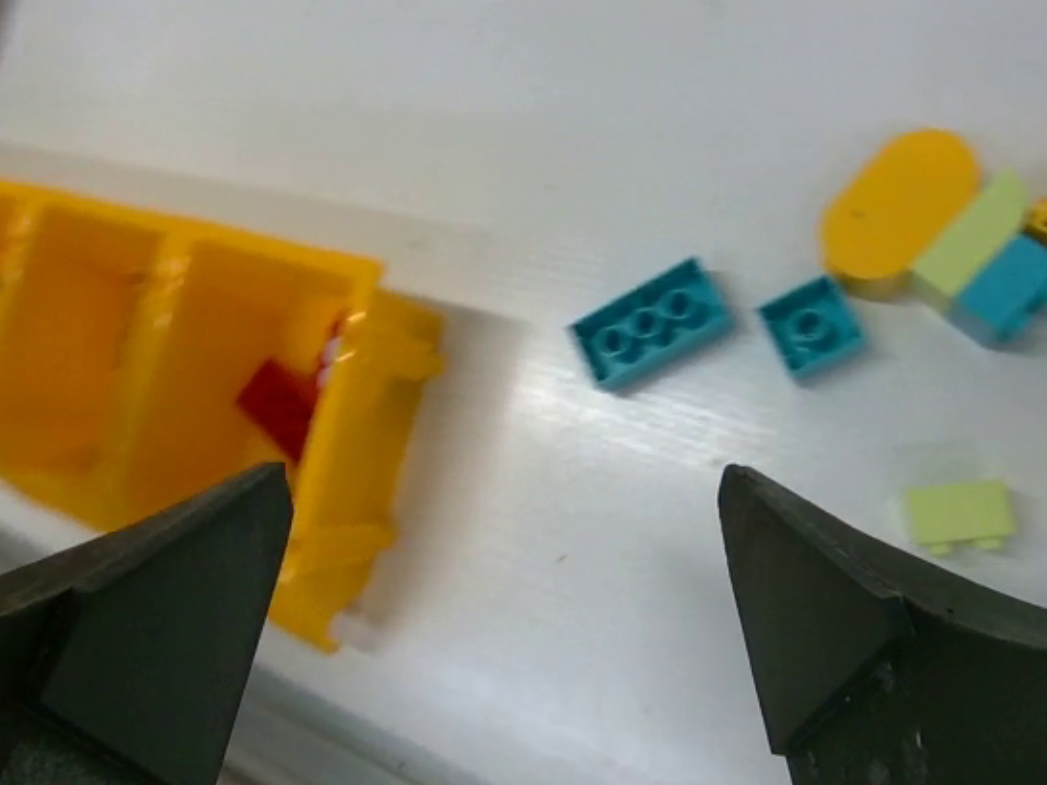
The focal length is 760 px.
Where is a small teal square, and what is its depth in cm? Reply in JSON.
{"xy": [812, 327], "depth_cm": 30.2}
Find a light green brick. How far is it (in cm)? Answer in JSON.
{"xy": [959, 511], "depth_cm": 25.8}
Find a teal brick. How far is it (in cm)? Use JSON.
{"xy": [652, 323], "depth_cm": 32.9}
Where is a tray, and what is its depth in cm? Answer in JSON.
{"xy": [355, 436], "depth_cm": 32.9}
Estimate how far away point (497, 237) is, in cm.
38.0
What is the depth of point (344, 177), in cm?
42.5
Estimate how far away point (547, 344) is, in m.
0.361
